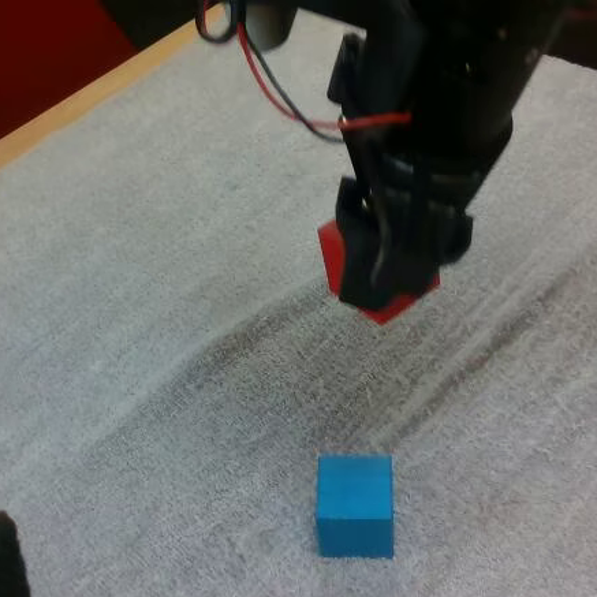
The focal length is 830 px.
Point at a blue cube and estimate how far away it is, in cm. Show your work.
Pixel: (355, 484)
Endpoints: (354, 455), (354, 556)
Apparent span = 556 - 455 = 101 px
True span ≈ 5.4 cm
Depth = focal length × true span / apparent span = 830 × 5.4 / 101 = 44.4 cm
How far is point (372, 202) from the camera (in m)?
0.316
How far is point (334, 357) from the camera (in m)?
0.541
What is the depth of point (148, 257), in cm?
62.9
